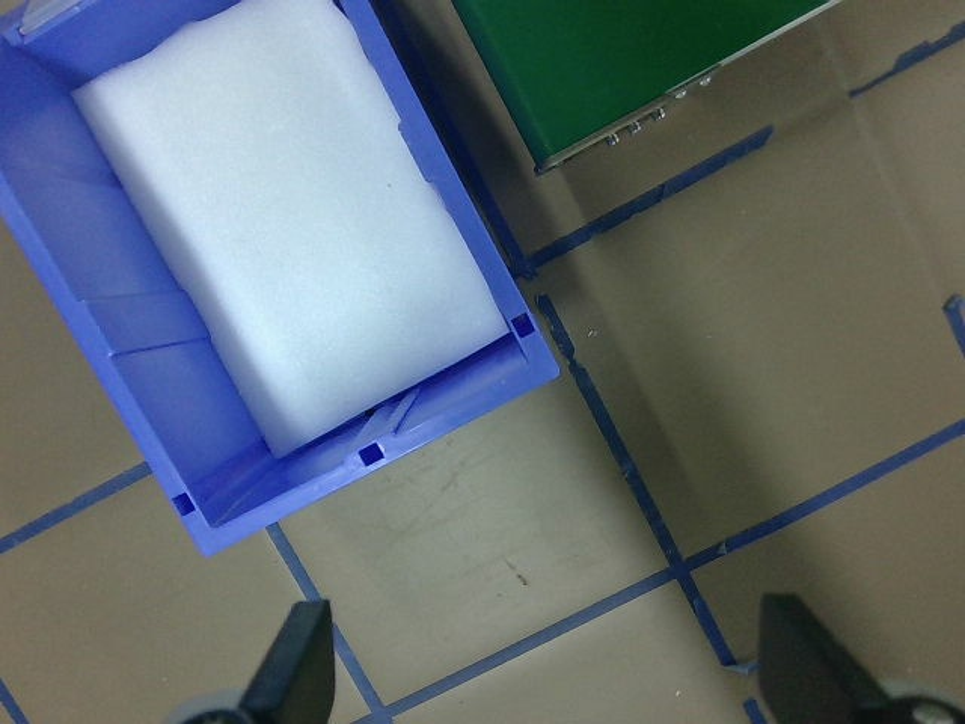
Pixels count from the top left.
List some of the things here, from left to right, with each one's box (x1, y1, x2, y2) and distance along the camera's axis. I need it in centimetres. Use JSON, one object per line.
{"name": "blue plastic bin", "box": [0, 0, 558, 554], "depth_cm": 37.3}
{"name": "white foam sheet", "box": [74, 0, 507, 457], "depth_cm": 42.9}

